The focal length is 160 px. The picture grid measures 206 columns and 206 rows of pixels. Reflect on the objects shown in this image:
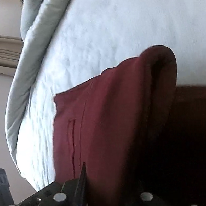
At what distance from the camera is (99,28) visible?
1.247 ft

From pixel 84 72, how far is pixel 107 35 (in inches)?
4.10

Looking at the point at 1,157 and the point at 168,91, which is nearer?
the point at 168,91

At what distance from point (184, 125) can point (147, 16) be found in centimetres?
21.2

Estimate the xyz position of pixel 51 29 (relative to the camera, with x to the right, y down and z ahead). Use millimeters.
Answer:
(-246, -370, 703)

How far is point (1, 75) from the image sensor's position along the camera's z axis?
124.3cm

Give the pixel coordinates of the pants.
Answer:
(115, 126)

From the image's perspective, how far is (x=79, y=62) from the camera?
0.41 metres

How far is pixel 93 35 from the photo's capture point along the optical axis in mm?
397

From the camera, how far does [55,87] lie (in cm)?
52.1

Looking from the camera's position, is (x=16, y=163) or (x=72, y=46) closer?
(x=72, y=46)

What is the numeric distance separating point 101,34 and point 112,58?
0.10 meters

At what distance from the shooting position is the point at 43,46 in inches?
28.65

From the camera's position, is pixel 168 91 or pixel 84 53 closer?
pixel 168 91

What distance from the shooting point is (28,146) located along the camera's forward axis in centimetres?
61.0

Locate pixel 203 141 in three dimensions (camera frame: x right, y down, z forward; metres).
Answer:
(0.079, 0.027, 0.106)

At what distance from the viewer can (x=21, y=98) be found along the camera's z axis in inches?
30.30

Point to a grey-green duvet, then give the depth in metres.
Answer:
[39, 21], 0.669 metres

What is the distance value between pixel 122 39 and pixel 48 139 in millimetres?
348
